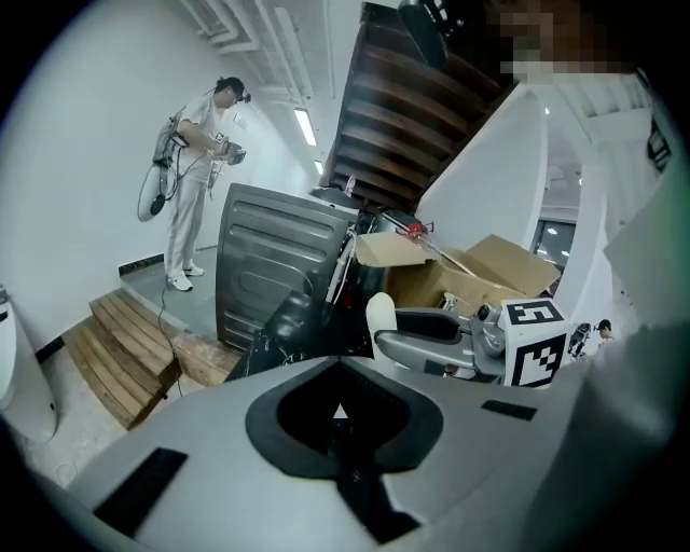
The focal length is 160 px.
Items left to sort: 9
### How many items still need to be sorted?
There are 9 items left to sort.

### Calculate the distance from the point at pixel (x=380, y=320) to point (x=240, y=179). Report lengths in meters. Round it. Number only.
2.9

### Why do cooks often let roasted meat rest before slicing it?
Resting helps the meat keep more of its juices when it is cut.

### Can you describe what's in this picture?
A fisheye view shows a person in white clothes standing near wooden steps, with an open cardboard box and a pile of assorted items under a dark staircase.

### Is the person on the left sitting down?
No, they are standing.

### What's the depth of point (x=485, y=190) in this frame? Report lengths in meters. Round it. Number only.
1.0

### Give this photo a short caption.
Cluttered space beneath a wooden staircase

